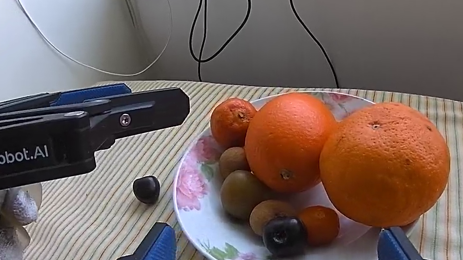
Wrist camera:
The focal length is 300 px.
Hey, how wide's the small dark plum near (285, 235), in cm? Roughly 2.5 centimetres
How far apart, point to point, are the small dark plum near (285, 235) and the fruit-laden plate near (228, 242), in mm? Roughly 39 millimetres
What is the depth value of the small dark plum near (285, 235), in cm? Roughly 16.0 centimetres
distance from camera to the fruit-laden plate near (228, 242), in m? Roughly 0.176 metres
